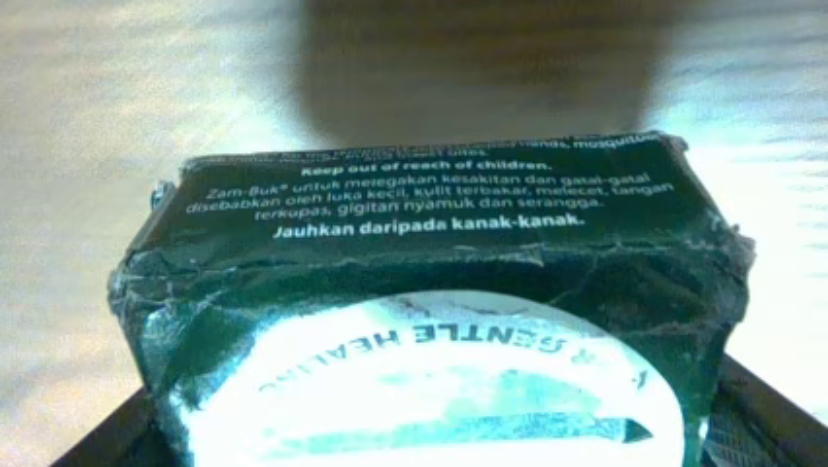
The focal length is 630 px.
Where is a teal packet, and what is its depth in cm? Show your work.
Pixel: (430, 322)
Endpoints: (119, 316), (739, 319)
Apparent span = sqrt((739 - 119)**2 + (319 - 316)**2) = 620 px
Real span ~ 5.9 cm
Depth = focal length * real span / apparent span = 630 * 5.9 / 620 = 6.0 cm
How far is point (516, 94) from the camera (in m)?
0.106
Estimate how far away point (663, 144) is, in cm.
7.2
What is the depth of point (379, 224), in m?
0.061
